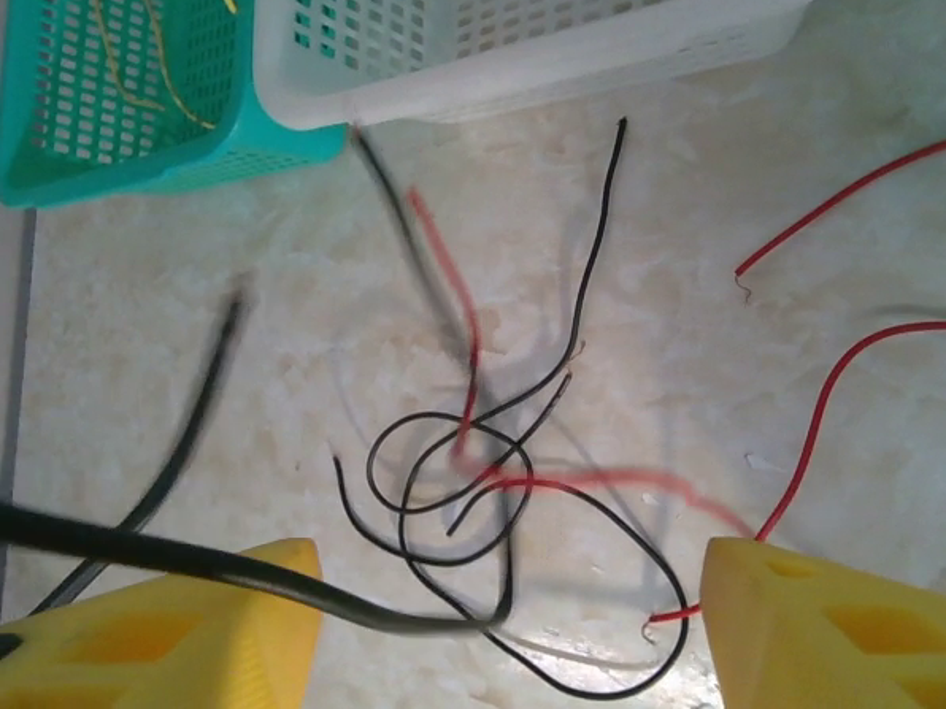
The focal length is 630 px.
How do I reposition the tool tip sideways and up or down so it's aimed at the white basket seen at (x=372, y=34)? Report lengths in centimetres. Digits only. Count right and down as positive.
(-7.2, -7.3)
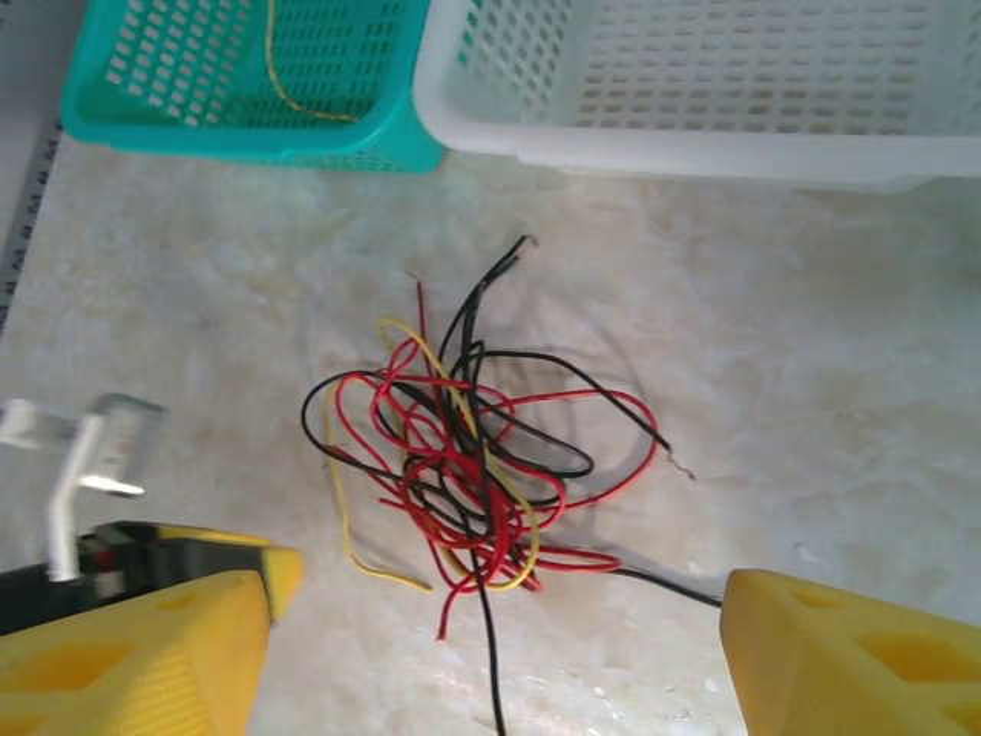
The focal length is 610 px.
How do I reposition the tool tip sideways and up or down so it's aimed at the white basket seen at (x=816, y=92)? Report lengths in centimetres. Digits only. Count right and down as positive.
(+16.9, -6.9)
